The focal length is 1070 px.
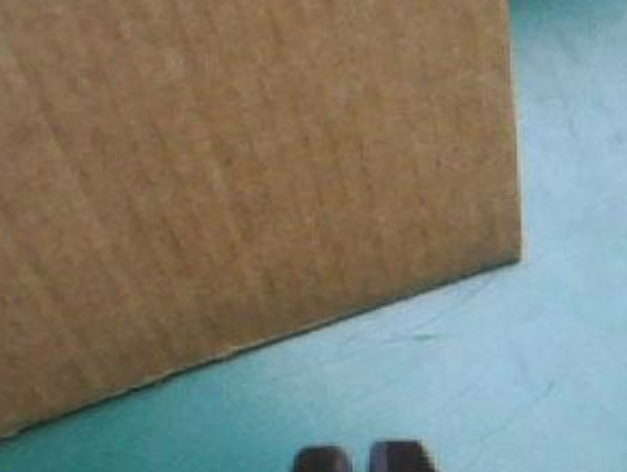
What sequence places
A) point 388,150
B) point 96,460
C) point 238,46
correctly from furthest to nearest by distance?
1. point 96,460
2. point 388,150
3. point 238,46

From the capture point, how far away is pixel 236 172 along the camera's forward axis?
0.172 m

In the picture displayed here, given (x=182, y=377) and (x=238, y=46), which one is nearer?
(x=238, y=46)

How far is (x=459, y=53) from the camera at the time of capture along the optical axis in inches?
6.57

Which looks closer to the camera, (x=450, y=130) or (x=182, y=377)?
(x=450, y=130)

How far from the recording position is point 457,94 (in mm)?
174

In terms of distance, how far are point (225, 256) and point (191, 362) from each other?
0.101 ft

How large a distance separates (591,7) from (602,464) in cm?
9.5

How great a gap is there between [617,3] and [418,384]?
0.299 ft

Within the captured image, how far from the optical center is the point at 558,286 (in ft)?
0.693

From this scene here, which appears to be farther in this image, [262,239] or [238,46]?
[262,239]

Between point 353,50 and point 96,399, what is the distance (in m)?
0.090

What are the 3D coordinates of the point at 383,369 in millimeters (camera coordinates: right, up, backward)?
(14, -26, -209)

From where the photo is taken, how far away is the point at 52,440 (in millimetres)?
208

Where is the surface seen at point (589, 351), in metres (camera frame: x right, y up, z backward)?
(0.054, -0.023, -0.208)

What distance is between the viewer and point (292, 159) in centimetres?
17.4

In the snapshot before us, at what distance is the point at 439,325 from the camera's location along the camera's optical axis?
21.0cm

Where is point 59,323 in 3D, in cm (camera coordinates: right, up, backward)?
(-4.4, -1.5, -18.7)

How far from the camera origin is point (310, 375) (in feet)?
0.686

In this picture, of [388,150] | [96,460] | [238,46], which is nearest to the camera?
[238,46]

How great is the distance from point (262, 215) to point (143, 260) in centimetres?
2.1

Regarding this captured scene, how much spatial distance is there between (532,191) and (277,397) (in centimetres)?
6.6

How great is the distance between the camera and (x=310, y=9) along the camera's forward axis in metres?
0.152
